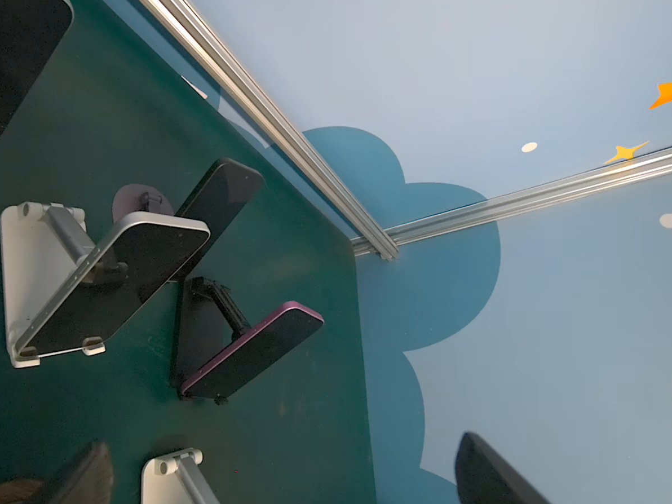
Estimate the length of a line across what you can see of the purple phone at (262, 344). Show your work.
True size ≈ 14.9 cm
Edges: (193, 397), (310, 309)
Size in the image = √((310 - 193)² + (397 - 309)²) = 146 px
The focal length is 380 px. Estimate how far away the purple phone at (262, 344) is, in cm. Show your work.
Depth = focal length × true size / size in the image = 380 × 14.9 / 146 = 38.8 cm
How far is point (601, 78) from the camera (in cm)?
55.0
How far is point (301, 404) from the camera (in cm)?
56.8
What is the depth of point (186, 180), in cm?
47.1
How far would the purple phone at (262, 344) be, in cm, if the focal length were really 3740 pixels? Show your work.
Depth = focal length × true size / size in the image = 3740 × 14.9 / 146 = 381.7 cm
